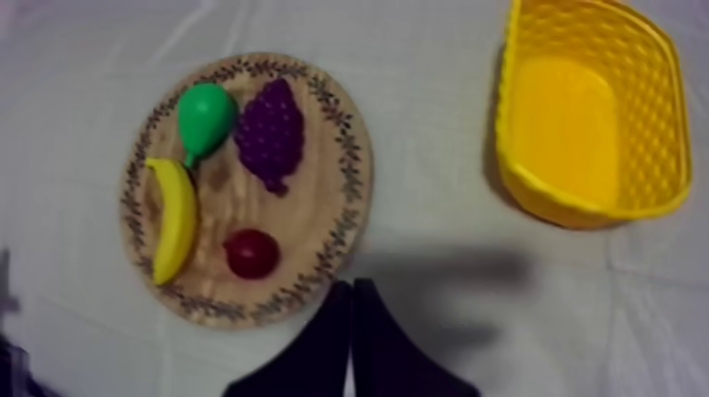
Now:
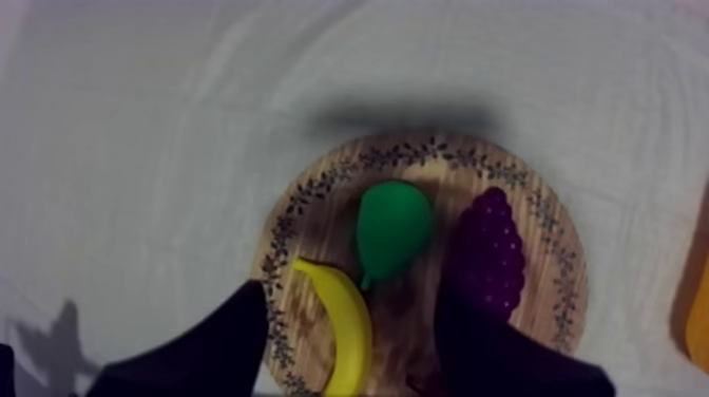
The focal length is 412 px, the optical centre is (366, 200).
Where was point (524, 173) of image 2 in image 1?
[304, 67]
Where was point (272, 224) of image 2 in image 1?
[136, 139]
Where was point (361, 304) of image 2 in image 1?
[185, 178]
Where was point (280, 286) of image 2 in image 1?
[138, 184]
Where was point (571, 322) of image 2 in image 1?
[357, 172]
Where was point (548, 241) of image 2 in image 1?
[326, 110]
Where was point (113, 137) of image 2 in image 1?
[48, 114]
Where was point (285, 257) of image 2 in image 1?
[143, 161]
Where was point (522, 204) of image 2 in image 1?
[304, 88]
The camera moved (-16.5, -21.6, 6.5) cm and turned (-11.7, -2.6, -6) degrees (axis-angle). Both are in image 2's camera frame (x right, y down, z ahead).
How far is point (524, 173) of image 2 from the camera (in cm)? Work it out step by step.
Same point in image 1: (304, 67)
Lens distortion: too large to triangulate
Depth by eye ≈ 33.6 cm
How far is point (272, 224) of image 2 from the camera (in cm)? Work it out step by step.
Same point in image 1: (136, 139)
Lens distortion: too large to triangulate
Depth by eye ≈ 37.1 cm
